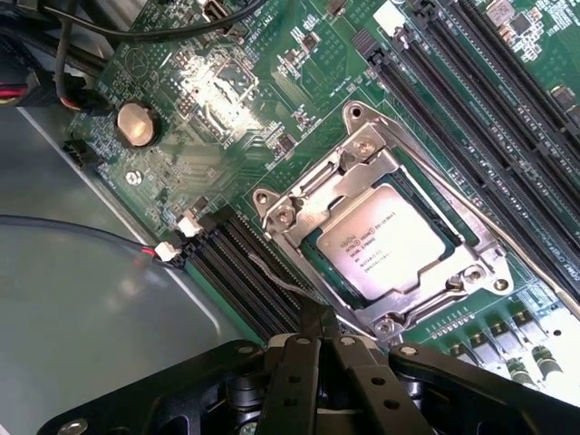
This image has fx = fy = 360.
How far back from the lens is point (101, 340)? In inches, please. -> Depth: 5.5 inches.
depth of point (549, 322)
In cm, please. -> The camera is 15.1 centimetres from point (549, 322).
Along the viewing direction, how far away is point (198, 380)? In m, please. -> 0.088 metres, roughly.
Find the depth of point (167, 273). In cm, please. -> 18.8 centimetres.
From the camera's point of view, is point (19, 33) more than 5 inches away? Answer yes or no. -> Yes.
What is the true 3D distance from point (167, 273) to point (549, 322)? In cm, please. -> They're about 18.1 centimetres apart.
